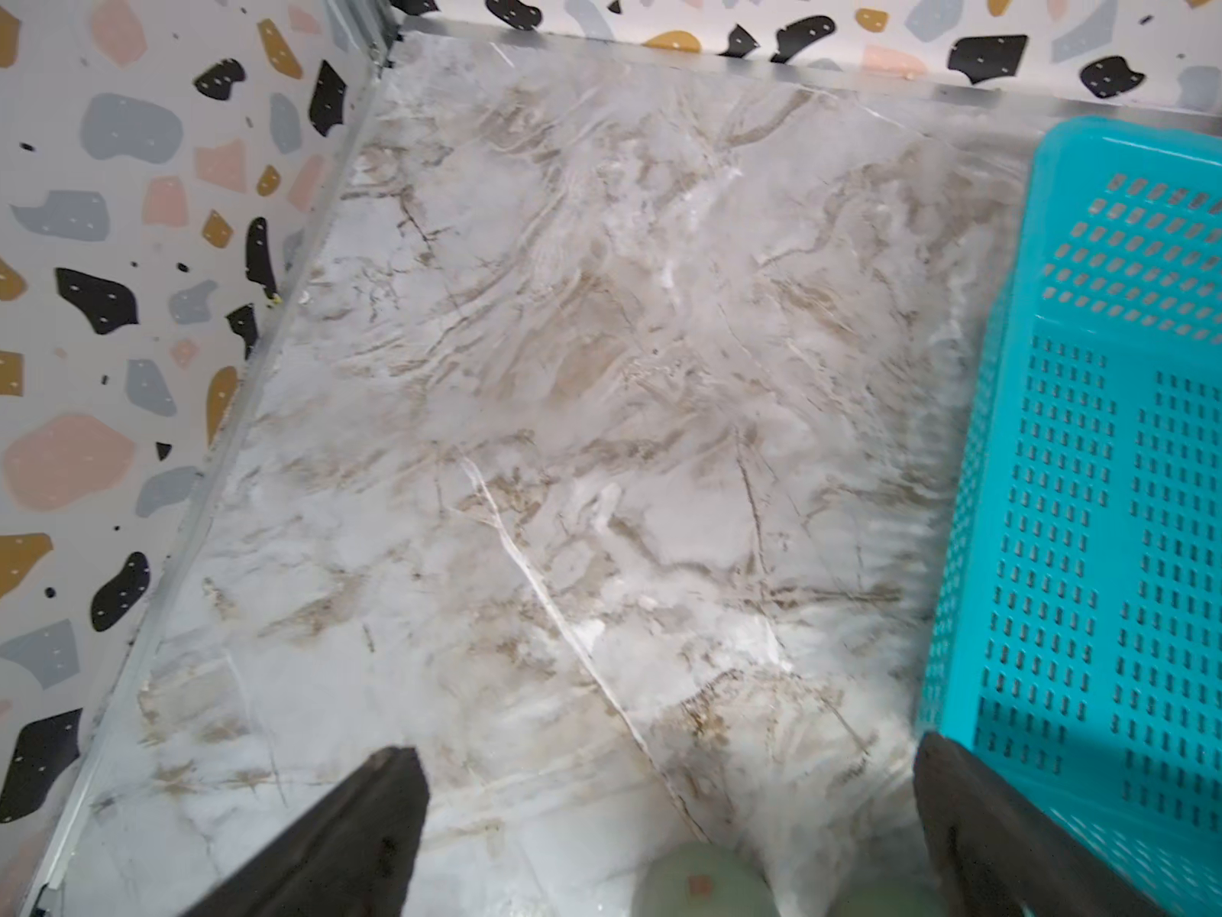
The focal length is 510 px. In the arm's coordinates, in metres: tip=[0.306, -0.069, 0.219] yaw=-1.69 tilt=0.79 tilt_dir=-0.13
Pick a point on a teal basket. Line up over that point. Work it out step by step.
Teal basket: pixel (1170, 654)
Spot straight below the gripper: (667, 691)
Gap right in the image ≈ 0.289 m
Gap up in the image ≈ 0.018 m
Image right, in the arm's axes = (cos(yaw), sin(yaw)) = (cos(-1.69), sin(-1.69)) = (-0.119, -0.993)
Image up, in the arm's axes = (-sin(yaw), cos(yaw)) = (0.993, -0.119)
Move = gap right × image right + gap up × image up = 0.289 × (-0.119, -0.993) + 0.018 × (0.993, -0.119) = (-0.017, -0.289) m
Goal = tip + move = (0.306, -0.069) + (-0.017, -0.289) = (0.289, -0.358) m
Length of the move = √((-0.017)² + (-0.289)²) = 0.289 m
Lined up to begin with (within 0.02 m)? 0.289 ≥ 0.02, so no
